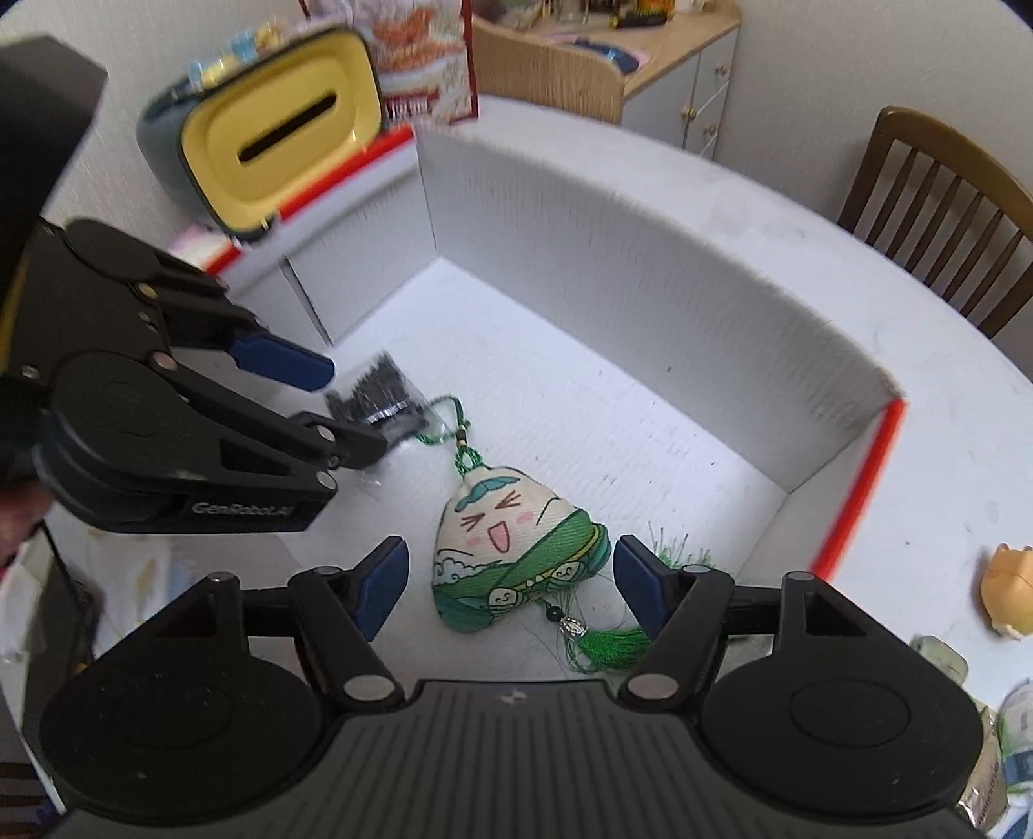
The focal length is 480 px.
Looking through the camera, the white box is about 18.7 cm away.
Looking through the camera, the plush charm is about 17.9 cm away.
The width across the plush charm works out to 6.2 cm.
